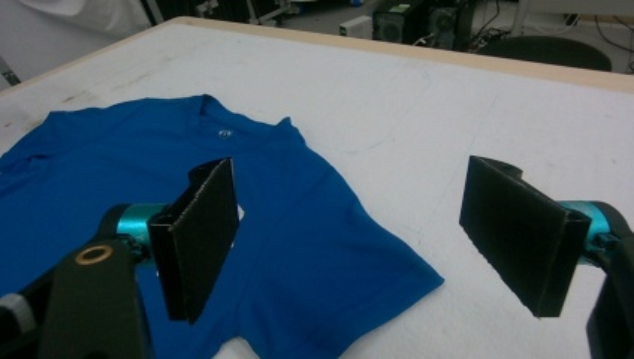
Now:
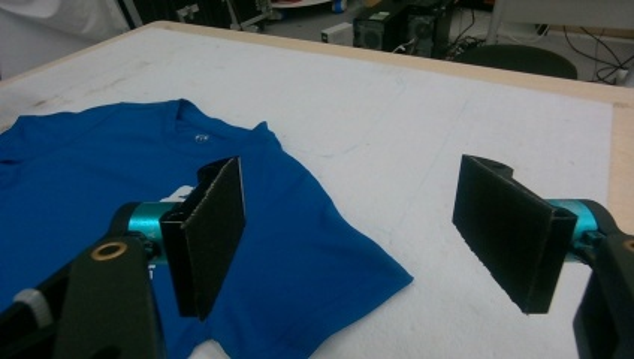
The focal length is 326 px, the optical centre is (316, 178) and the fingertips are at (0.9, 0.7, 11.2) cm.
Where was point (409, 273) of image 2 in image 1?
[439, 275]
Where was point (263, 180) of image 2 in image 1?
[288, 176]
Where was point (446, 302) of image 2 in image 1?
[479, 306]
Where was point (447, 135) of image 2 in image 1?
[477, 131]
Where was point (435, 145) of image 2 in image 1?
[464, 142]
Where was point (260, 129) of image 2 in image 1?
[284, 124]
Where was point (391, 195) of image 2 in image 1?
[418, 193]
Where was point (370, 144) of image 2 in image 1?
[395, 140]
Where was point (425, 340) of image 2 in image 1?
[458, 344]
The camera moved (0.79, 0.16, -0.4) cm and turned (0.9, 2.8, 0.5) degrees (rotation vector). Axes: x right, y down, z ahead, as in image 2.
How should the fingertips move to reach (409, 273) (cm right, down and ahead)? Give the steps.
In image 1: (439, 275)
Lens distortion: small, but the point shifts too little to triangulate reliably
Depth by eye ≈ 20.5 cm
Right of the camera = (x − centre x) × depth ÷ focal length = (409 − 316) × 20.5 ÷ 326 = 5.8 cm
Down from the camera = (y − centre y) × depth ÷ focal length = (273 − 178) × 20.5 ÷ 326 = 6.0 cm
Offset = (right, down, depth) − fingertips = (5.8, 6.0, 20.5) − (0.9, 0.7, 11.2) = (4.9, 5.3, 9.3) cm
Between the fingers? no
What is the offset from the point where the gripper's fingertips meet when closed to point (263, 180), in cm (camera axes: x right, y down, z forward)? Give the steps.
In image 1: (288, 176)
Lens distortion: small
With the camera's turn undone = (288, 176) rotated by (-0.9, -2.8, -0.5) degrees = (272, 181)
Disparity in x = 272 − 263 = 9 px, too small to triangulate
Depth by eye ≈ 27.8 cm
Right of the camera = (x − centre x) × depth ÷ focal length = (263 − 316) × 27.8 ÷ 326 = -4.5 cm
Down from the camera = (y − centre y) × depth ÷ focal length = (180 − 178) × 27.8 ÷ 326 = 0.2 cm
Offset = (right, down, depth) − fingertips = (-4.5, 0.2, 27.8) − (0.9, 0.7, 11.2) = (-5.4, -0.5, 16.6) cm
Between the fingers? no
